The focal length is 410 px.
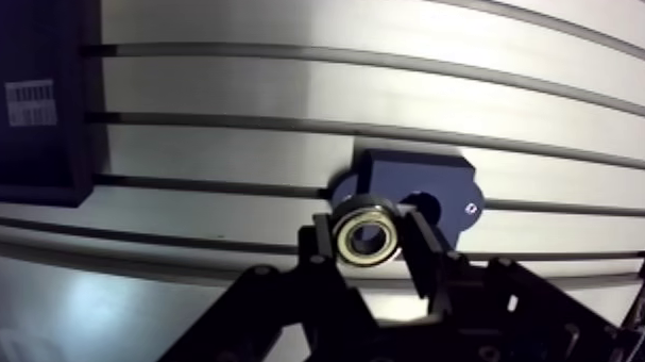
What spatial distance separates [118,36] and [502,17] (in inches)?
10.55

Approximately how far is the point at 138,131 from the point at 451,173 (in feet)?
0.73

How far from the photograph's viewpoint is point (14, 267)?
0.978 ft

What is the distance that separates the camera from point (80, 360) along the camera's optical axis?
34.8cm

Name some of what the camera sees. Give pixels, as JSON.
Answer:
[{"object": "silver ring bearing", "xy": [367, 232]}]

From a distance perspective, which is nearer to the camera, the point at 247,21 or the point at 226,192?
the point at 247,21

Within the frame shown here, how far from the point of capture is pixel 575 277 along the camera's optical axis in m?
0.35

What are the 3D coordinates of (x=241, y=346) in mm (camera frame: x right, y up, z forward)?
(-22, -46, 105)

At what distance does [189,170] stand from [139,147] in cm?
4.2

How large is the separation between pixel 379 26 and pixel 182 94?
5.53 inches

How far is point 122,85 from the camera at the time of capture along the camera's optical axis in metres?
0.26

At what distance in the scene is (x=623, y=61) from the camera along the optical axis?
10.43 inches

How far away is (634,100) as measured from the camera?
0.28 m

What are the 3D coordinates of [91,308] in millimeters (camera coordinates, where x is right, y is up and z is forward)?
(-211, -117, 318)

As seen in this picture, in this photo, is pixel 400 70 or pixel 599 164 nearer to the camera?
pixel 400 70

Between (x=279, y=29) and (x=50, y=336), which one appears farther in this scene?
(x=50, y=336)

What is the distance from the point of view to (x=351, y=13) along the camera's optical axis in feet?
0.82

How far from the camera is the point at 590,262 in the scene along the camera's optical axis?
1.122 feet
